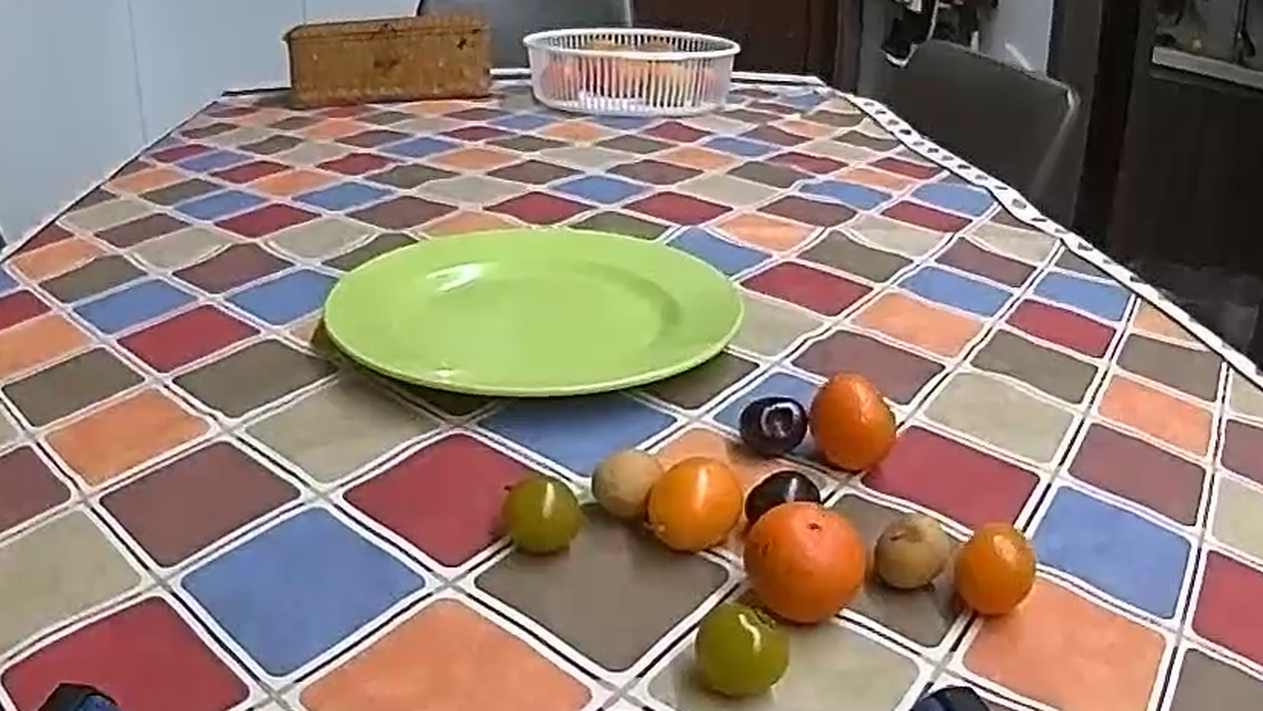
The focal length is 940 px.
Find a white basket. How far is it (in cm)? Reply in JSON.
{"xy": [630, 71], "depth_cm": 100.3}
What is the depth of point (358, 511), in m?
0.365
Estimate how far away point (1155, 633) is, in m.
0.282
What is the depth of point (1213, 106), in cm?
177.5
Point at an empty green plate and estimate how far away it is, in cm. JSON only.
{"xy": [535, 309], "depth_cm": 52.4}
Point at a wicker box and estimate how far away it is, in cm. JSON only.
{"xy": [386, 60], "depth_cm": 110.2}
